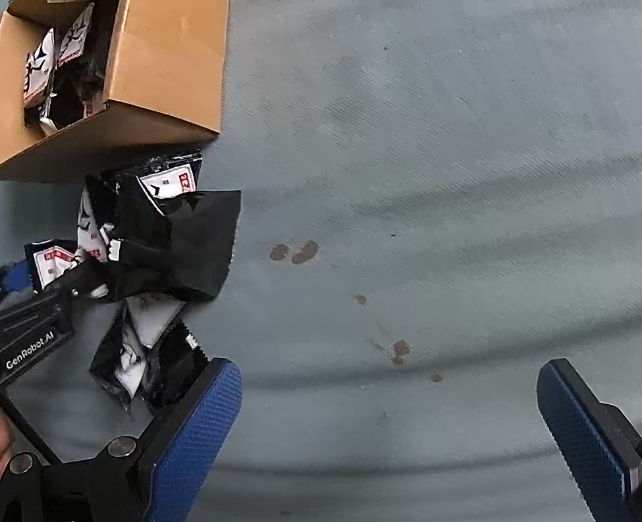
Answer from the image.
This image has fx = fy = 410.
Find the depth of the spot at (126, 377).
0.217 m

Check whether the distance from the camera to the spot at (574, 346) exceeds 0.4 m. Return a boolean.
False

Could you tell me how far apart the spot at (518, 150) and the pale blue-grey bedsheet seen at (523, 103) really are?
0.021 m

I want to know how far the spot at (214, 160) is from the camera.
0.205 m

